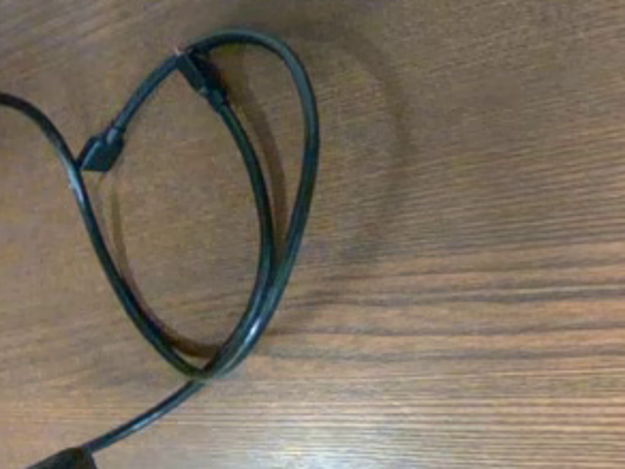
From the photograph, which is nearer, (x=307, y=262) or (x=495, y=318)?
(x=495, y=318)

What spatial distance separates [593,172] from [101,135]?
24.3cm

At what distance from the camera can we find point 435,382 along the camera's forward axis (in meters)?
0.250

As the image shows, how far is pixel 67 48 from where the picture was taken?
0.390 meters

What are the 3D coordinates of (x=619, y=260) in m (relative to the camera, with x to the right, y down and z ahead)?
(0.097, 0.008, 0.206)

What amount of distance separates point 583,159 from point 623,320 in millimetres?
53

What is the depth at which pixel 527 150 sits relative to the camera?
0.742 feet

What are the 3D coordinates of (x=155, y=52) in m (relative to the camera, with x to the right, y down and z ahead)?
(-0.071, -0.085, 0.346)

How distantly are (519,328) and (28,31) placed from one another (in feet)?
1.049

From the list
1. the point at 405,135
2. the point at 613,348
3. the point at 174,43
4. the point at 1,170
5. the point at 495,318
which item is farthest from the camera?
the point at 1,170

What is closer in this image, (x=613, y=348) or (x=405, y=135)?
(x=613, y=348)

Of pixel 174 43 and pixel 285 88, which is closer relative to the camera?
pixel 285 88

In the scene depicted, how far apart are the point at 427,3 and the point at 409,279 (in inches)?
3.98

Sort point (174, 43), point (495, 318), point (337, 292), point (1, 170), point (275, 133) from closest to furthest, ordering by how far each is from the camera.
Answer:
1. point (495, 318)
2. point (337, 292)
3. point (275, 133)
4. point (174, 43)
5. point (1, 170)

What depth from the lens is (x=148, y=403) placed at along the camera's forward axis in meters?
0.352

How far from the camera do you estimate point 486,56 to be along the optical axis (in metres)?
0.236

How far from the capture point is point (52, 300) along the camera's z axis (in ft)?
1.316

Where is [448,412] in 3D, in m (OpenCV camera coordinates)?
(0.049, 0.064, 0.246)

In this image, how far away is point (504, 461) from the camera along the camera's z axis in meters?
0.232

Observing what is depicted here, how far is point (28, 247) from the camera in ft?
1.357

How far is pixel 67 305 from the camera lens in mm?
393

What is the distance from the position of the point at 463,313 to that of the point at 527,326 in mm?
25

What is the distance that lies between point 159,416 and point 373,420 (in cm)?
12.3
